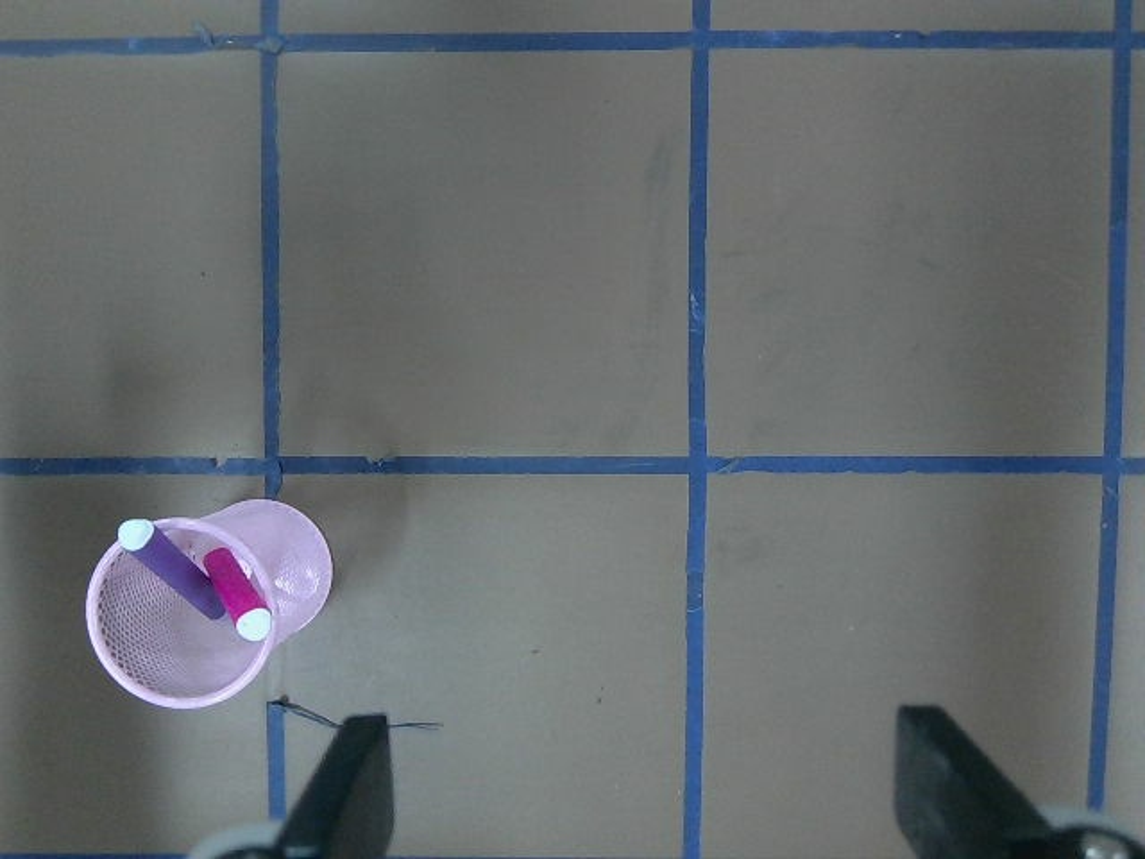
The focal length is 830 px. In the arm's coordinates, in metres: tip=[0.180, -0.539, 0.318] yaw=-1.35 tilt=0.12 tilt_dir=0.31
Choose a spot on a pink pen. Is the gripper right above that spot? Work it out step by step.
Pink pen: pixel (240, 598)
Spot straight below the gripper: (605, 533)
Offset right in the image ≈ -0.173 m
Offset up in the image ≈ -0.016 m
Image right, in the arm's axes = (cos(yaw), sin(yaw)) = (cos(-1.35), sin(-1.35)) = (0.219, -0.976)
Image up, in the arm's axes = (-sin(yaw), cos(yaw)) = (0.976, 0.219)
Move = offset right * image right + offset up * image up = -0.173 * (0.219, -0.976) + (-0.016) * (0.976, 0.219) = (-0.054, 0.165) m
New position = tip + move = (0.180, -0.539) + (-0.054, 0.165) = (0.126, -0.374) m
Distance to move = sqrt((-0.054)^2 + 0.165^2) = 0.174 m
Lined up (within 0.02 m)? 0.174 >= 0.02, so no
